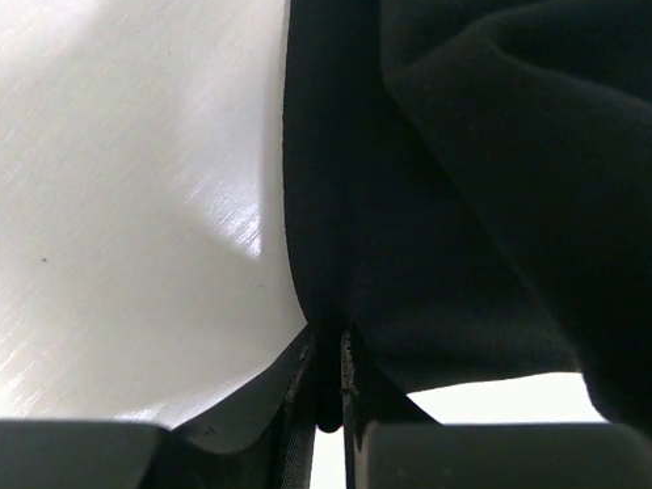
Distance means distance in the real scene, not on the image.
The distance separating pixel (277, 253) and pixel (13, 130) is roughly 63 millimeters.
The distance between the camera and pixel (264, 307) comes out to 139 millimeters.
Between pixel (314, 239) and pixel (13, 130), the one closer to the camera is pixel (13, 130).
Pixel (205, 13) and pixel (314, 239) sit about 57 millimeters from each other.
